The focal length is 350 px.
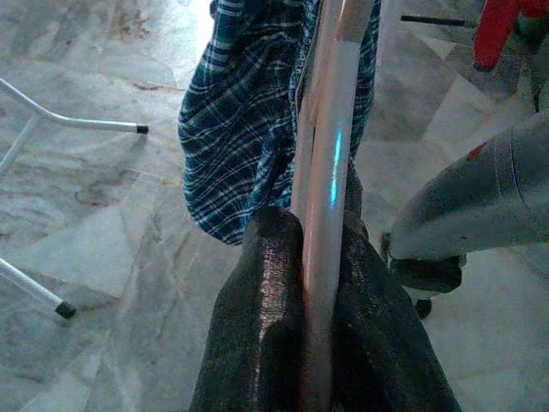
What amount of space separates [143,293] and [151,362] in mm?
139

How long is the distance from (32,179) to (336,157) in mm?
1018

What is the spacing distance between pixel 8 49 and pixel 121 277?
35.44 inches

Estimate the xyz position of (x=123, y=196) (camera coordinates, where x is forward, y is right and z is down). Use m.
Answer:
(0.846, -0.379, -0.022)

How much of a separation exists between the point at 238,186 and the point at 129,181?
0.68 m

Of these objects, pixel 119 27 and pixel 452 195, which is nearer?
pixel 452 195

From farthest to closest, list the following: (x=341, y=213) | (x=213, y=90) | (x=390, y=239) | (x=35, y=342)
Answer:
(x=35, y=342), (x=390, y=239), (x=213, y=90), (x=341, y=213)

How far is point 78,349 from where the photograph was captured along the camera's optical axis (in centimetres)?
68.1

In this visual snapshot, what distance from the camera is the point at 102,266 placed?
0.76 metres

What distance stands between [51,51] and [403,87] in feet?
3.64

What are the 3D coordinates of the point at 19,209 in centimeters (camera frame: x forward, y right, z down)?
(82.6, -62.1, 0.9)

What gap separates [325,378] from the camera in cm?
5.9

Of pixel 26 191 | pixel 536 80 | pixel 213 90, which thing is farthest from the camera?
pixel 536 80

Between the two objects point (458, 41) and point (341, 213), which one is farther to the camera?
point (458, 41)

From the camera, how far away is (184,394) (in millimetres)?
644

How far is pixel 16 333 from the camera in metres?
0.69

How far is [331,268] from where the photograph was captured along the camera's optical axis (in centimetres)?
6.2

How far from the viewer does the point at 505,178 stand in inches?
10.89

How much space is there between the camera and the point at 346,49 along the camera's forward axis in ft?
0.23

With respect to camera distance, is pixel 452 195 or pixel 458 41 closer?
pixel 452 195

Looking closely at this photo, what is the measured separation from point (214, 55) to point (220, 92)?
25 millimetres

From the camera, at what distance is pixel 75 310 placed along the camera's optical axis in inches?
28.10

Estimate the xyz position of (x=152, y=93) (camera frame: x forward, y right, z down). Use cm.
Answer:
(100.9, -36.8, -32.6)
